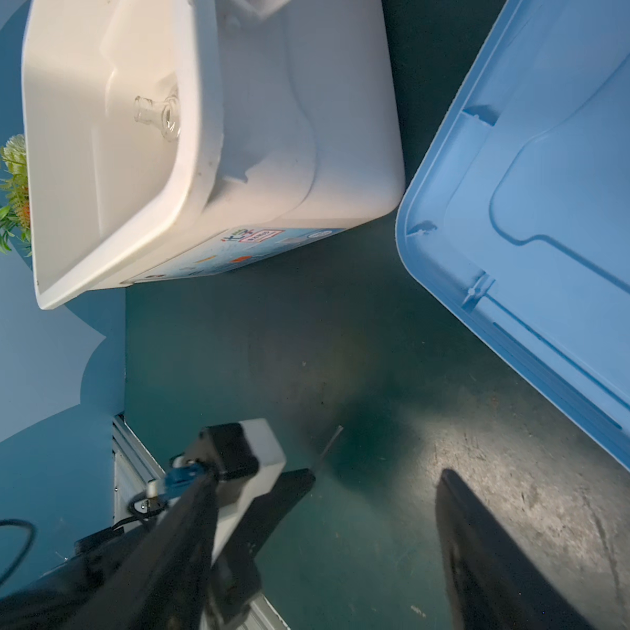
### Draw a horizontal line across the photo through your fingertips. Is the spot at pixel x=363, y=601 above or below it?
below

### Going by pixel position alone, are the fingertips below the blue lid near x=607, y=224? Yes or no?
yes

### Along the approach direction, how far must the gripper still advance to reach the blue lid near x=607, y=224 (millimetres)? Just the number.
102

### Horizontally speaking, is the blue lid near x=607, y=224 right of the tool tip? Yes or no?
yes

